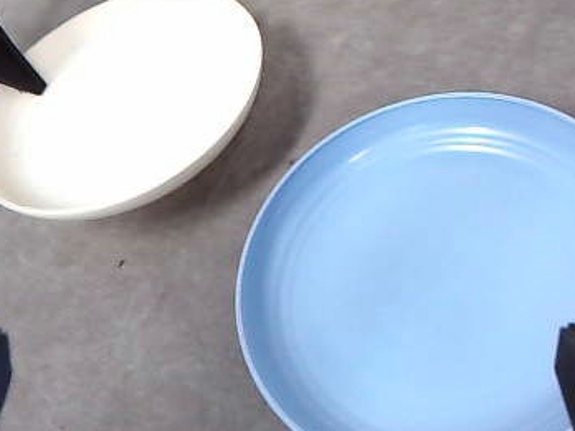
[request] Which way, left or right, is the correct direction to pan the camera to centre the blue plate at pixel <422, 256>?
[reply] right
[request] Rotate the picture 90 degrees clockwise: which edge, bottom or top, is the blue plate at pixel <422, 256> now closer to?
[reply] bottom
